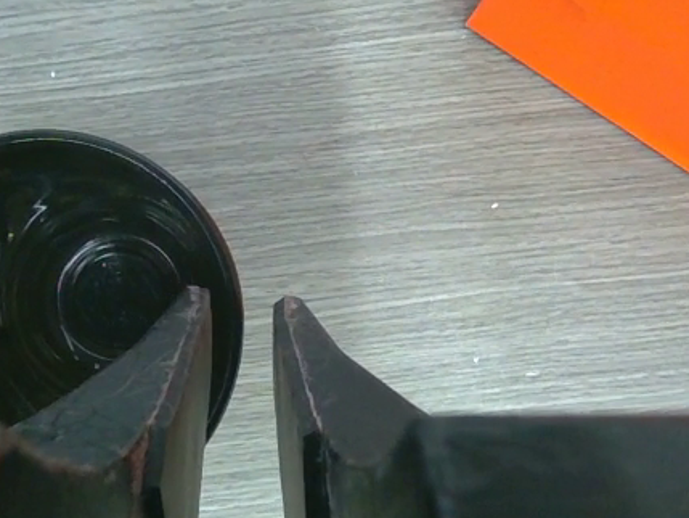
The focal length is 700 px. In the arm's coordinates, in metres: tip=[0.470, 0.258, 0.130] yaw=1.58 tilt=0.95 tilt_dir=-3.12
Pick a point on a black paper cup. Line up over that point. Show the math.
Black paper cup: at (37, 246)
Going straight down, the gripper lands at: (249, 299)
Error right in the image ≈ -0.058 m
Error up in the image ≈ 0.016 m
Image right, in the arm's axes = (cos(yaw), sin(yaw)) = (cos(1.58), sin(1.58)) = (-0.009, 1.000)
Image up, in the arm's axes = (-sin(yaw), cos(yaw)) = (-1.000, -0.009)
Move = error right × image right + error up × image up = -0.058 × (-0.009, 1.000) + 0.016 × (-1.000, -0.009) = (-0.015, -0.058) m
Target = tip + move = (0.470, 0.258) + (-0.015, -0.058) = (0.455, 0.200) m
Length of the move = √((-0.015)² + (-0.058)²) = 0.060 m
Lined up already (within 0.02 m)? 0.060 ≥ 0.02, so no
